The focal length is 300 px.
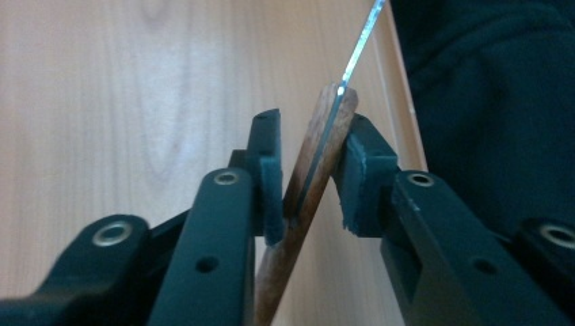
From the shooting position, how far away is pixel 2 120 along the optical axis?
169 millimetres

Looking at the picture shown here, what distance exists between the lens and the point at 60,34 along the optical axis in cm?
18.1

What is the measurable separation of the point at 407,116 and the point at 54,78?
0.21 meters

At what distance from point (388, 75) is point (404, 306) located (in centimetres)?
13.8

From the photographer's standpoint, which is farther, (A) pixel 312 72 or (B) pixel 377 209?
(A) pixel 312 72

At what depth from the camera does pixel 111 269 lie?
5.3cm

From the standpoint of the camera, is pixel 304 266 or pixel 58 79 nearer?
pixel 304 266

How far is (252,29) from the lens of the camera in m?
0.18

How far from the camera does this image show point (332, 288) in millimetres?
151

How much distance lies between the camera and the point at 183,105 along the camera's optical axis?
171mm

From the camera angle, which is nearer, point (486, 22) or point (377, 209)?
point (377, 209)

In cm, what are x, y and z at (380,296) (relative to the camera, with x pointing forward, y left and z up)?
(15.0, -4.8, -6.8)

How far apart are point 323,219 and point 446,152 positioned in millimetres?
86

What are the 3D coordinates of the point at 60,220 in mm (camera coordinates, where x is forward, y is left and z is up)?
(158, 123, -31)

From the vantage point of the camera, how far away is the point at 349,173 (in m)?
0.09

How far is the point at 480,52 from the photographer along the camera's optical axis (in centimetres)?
16.3

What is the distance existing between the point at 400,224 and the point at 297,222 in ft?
0.10

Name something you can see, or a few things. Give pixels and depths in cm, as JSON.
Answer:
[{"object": "wooden handle", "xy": [315, 144], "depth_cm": 9.2}]
